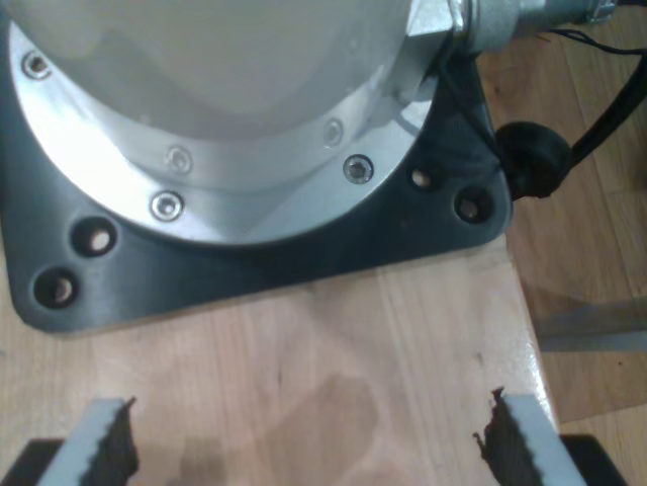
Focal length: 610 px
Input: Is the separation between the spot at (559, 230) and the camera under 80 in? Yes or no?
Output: Yes
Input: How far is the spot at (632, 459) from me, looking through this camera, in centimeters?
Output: Roughly 89.6 cm
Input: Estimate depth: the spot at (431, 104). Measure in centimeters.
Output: Roughly 18.0 cm
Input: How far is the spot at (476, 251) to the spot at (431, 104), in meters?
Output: Roughly 0.047 m
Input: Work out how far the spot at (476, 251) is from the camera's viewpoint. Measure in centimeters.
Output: Roughly 19.0 cm
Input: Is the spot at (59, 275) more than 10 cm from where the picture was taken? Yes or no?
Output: Yes
